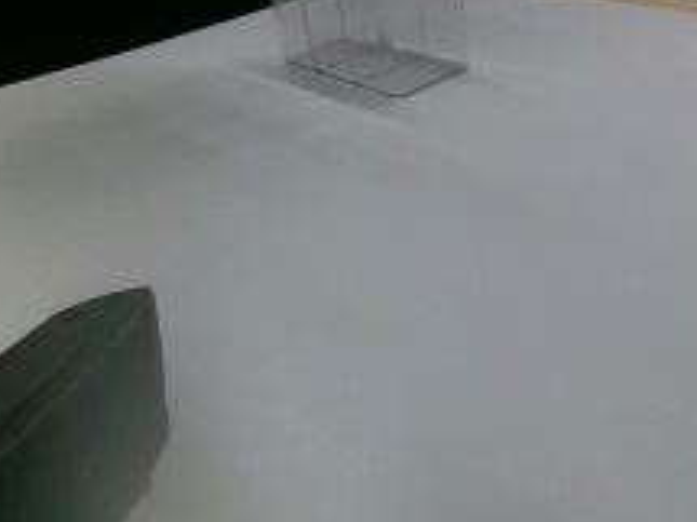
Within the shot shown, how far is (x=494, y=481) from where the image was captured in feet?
0.58

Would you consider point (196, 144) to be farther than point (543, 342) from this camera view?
Yes

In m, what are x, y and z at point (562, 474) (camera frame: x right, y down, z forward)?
(0.054, 0.054, 0.173)

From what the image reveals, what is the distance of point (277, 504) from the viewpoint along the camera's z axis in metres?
0.19

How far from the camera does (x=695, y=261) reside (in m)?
0.23

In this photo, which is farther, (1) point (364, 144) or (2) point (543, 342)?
(1) point (364, 144)

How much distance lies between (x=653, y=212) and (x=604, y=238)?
0.083ft

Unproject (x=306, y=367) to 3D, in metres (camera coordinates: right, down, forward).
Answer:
(-0.013, 0.034, 0.227)

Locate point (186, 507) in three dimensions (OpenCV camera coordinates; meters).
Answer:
(-0.043, 0.066, 0.192)

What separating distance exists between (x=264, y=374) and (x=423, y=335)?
0.05 metres

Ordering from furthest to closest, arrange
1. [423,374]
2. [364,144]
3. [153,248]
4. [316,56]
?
[316,56]
[364,144]
[153,248]
[423,374]

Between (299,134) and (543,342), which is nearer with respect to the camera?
(543,342)

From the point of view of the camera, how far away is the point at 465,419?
0.20m

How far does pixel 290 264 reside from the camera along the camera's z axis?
0.918 feet

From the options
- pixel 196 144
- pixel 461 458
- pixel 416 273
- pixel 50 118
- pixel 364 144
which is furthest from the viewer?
pixel 50 118

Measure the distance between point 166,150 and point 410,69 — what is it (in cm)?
14.2

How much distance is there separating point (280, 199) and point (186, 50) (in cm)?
28.8

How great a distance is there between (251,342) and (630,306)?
0.13 m

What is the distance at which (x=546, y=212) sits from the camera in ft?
0.90

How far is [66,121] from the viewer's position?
469 mm

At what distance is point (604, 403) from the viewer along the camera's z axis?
0.619 ft

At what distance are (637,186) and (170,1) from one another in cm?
79.5

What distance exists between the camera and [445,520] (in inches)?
6.69
